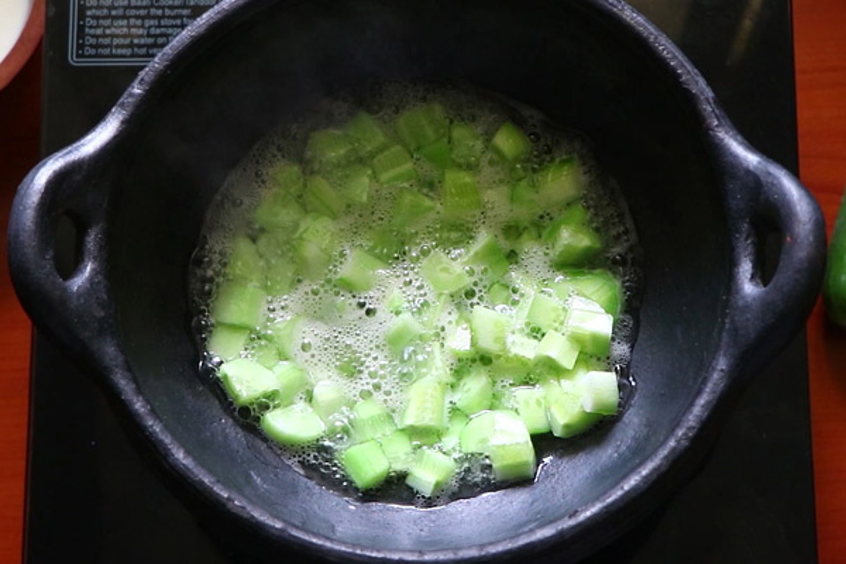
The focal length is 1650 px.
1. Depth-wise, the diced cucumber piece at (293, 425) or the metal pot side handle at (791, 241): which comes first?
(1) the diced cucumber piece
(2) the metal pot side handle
(2) the metal pot side handle
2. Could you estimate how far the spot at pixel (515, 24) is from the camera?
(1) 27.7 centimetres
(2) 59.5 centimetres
(2) 59.5 centimetres
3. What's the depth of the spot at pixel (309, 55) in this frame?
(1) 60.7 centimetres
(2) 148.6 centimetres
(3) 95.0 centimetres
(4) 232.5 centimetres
(1) 60.7 centimetres
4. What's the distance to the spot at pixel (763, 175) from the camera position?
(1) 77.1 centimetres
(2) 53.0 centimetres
(2) 53.0 centimetres
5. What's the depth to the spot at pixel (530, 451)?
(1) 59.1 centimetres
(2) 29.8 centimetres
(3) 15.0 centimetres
(1) 59.1 centimetres
